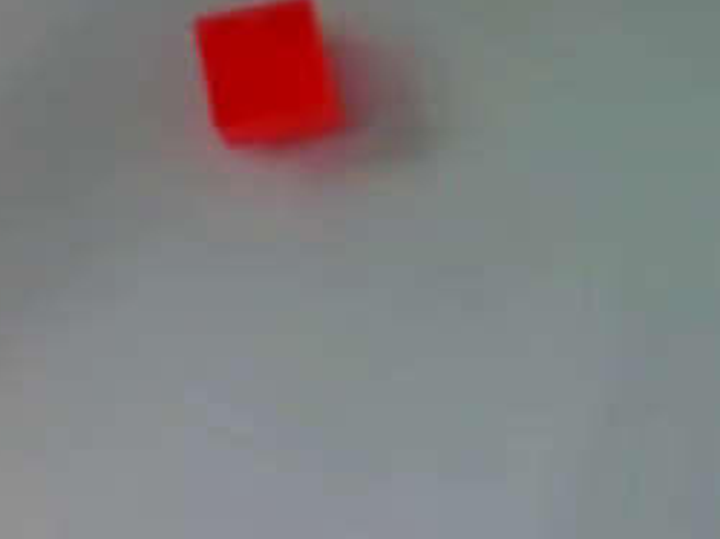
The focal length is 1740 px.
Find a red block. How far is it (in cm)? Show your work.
Position in the image: (269, 73)
Edges: (258, 3), (287, 147)
Size in pixels = √((287 - 258)² + (147 - 3)²) = 147 px
Actual size ≈ 1.9 cm
Depth = focal length · actual size / size in pixels = 1740 · 1.9 / 147 = 22.5 cm
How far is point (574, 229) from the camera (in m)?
0.229
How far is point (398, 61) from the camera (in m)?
0.236
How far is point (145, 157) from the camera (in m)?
0.231
